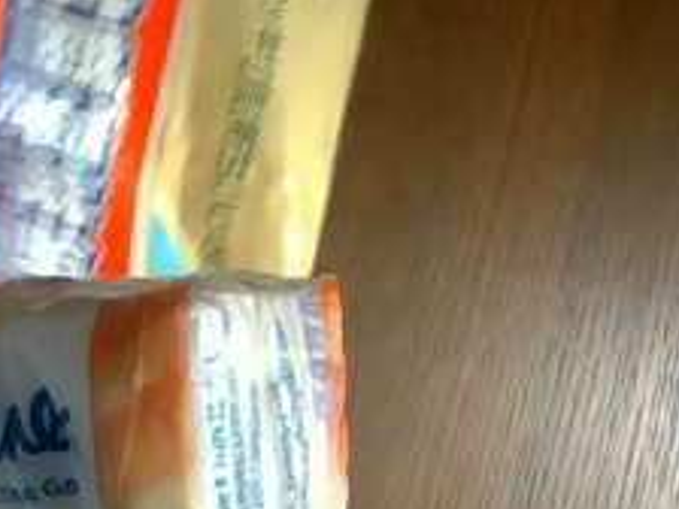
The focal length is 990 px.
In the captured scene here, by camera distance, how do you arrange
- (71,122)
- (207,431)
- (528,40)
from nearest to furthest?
(207,431), (71,122), (528,40)

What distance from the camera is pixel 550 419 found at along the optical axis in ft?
0.817

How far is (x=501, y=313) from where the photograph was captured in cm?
25.0

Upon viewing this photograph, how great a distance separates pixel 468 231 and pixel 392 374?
0.134ft

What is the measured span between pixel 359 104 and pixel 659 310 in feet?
0.304

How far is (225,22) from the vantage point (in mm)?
212

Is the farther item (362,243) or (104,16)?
(362,243)

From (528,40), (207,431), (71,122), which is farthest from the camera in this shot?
(528,40)

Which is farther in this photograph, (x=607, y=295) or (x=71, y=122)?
(x=607, y=295)

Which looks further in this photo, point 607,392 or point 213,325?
point 607,392

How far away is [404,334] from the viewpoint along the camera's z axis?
0.797 feet

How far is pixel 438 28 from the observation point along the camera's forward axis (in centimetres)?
25.9

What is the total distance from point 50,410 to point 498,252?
0.182 meters

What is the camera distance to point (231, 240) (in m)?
0.209

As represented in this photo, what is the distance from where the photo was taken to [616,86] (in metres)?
0.270

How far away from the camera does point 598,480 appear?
0.819 ft

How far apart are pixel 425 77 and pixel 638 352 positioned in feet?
0.287

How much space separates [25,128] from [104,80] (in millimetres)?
20

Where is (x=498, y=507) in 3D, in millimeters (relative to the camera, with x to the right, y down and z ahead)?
(38, 62, 242)

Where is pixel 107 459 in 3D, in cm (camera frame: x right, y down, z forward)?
(-1.9, 1.7, 7.8)

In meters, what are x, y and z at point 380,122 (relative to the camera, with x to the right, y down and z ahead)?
(0.009, -0.032, 0.251)

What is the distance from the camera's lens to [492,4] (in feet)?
0.868
